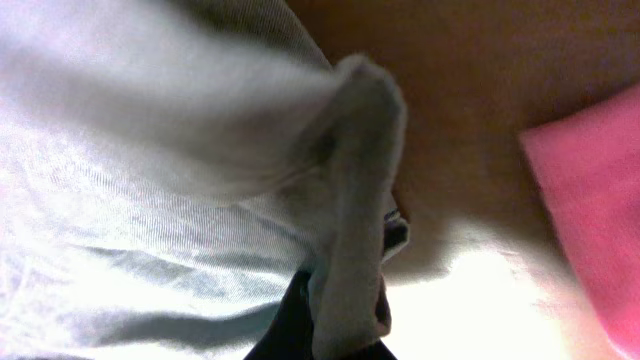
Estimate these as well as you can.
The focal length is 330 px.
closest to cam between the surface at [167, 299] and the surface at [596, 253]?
The surface at [596, 253], it seems.
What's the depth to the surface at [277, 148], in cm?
It's about 8.8 centimeters away.
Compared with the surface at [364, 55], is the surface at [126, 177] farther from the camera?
Yes.
